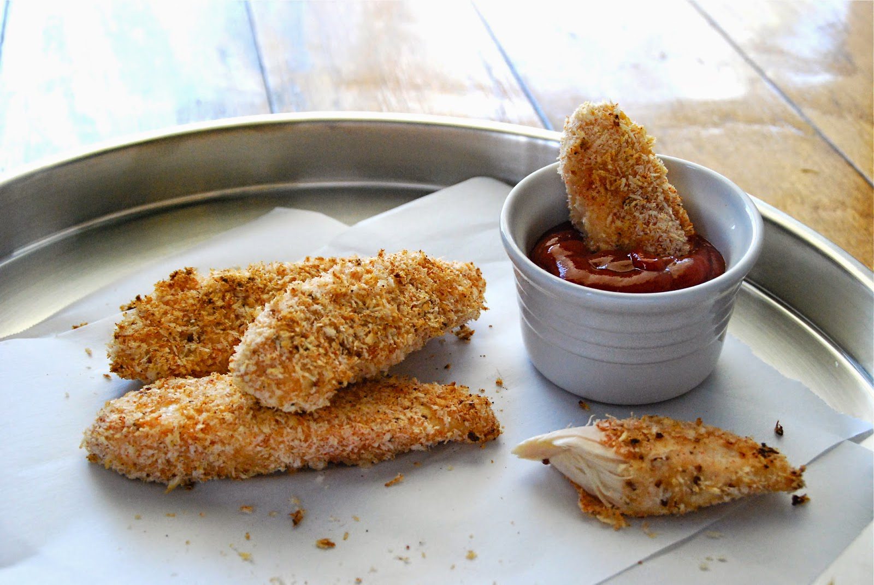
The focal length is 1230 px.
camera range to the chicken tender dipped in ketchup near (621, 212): 14.4 in
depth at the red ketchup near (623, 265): 13.9 in
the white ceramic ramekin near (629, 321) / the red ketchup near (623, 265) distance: 0.8 in
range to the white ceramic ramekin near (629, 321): 13.4 in
